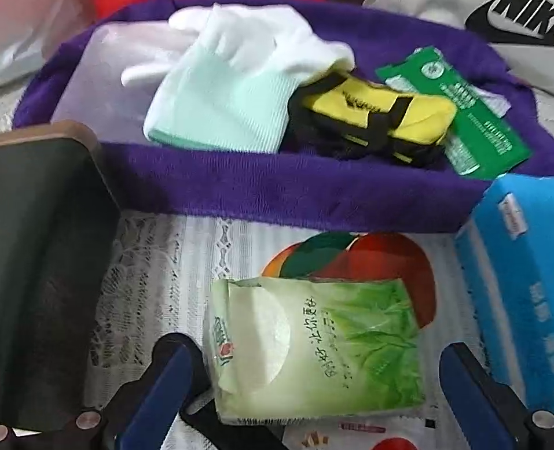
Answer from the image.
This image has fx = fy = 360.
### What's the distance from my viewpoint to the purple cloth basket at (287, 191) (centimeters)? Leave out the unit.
16.1

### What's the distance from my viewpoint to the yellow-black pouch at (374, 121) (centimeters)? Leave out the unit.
16.2

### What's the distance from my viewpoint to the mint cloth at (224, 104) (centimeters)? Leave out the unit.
18.8

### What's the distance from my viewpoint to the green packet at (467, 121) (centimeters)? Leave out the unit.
20.8

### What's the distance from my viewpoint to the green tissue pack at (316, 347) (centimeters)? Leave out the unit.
11.3

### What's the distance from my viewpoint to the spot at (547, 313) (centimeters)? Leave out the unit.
9.6

